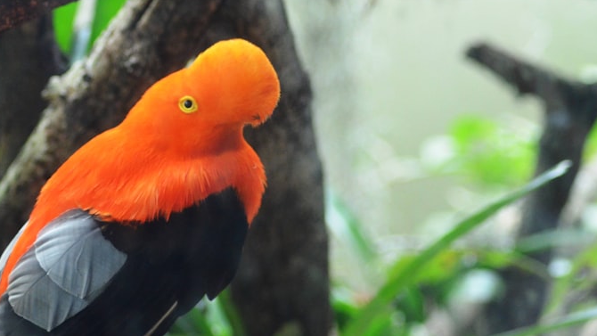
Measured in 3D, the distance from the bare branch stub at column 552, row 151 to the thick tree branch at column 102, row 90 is 0.495 m.
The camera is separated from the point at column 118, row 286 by 0.470 m.
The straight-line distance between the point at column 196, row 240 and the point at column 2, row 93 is 0.266 m.
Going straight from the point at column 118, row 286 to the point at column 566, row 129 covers 0.577 m.
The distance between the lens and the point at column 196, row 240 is 0.481 m.
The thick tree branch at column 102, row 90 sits 0.602 m from the camera.
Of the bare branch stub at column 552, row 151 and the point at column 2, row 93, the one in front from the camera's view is the point at column 2, row 93.
